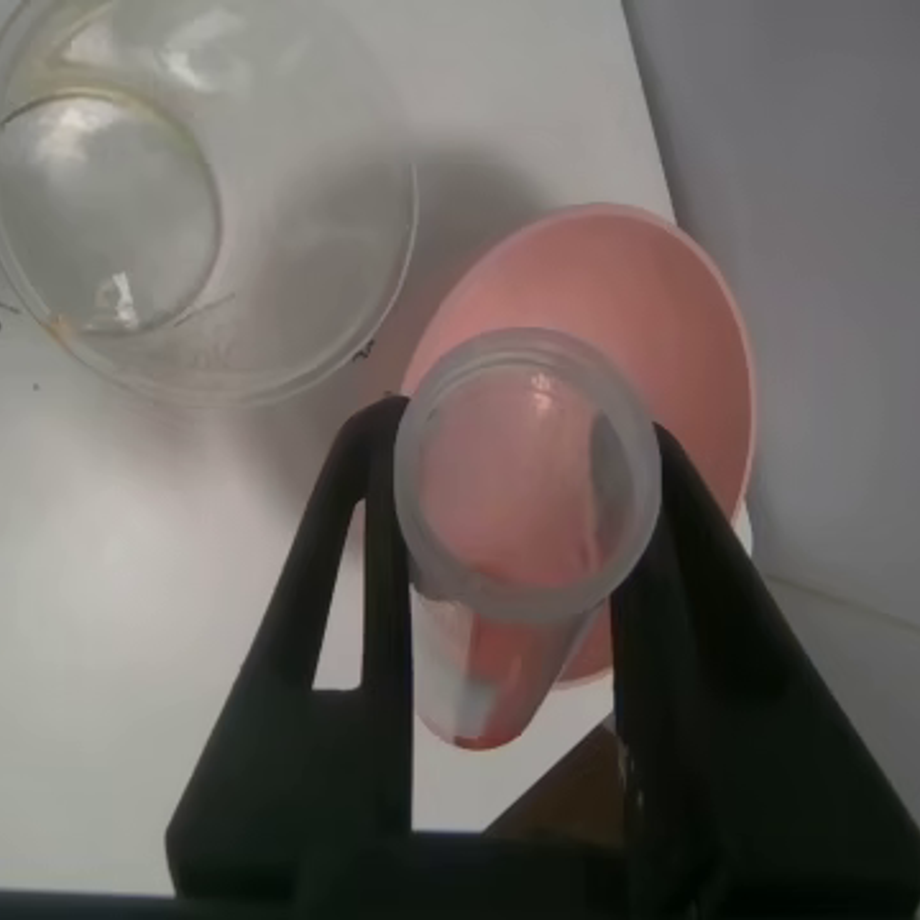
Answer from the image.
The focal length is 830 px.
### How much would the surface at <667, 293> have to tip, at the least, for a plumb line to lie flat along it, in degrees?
23 deg.

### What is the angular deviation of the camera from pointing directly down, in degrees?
37 deg.

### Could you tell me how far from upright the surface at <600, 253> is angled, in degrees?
25 deg.

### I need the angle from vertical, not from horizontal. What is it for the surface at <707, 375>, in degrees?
21 deg.

